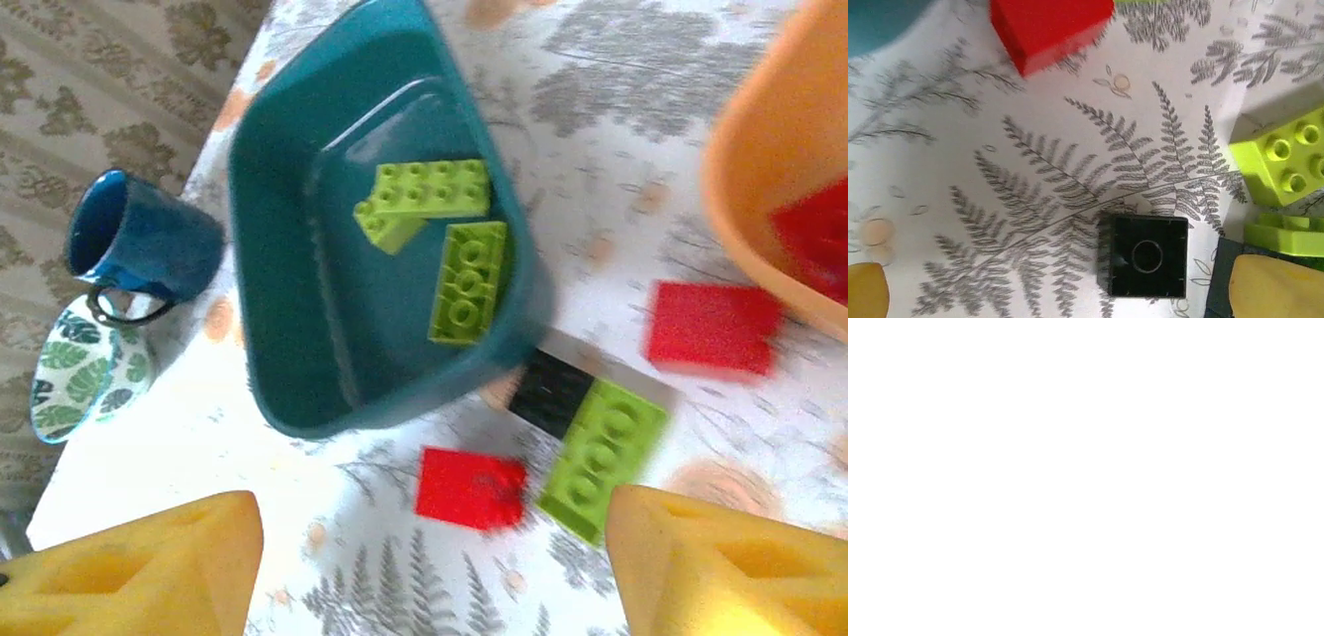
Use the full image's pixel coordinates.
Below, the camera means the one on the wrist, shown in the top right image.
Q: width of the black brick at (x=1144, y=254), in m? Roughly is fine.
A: About 0.03 metres across.
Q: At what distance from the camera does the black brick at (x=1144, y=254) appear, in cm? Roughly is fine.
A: Estimated at 15 centimetres.
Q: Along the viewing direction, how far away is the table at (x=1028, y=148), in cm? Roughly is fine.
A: It's 17 centimetres away.
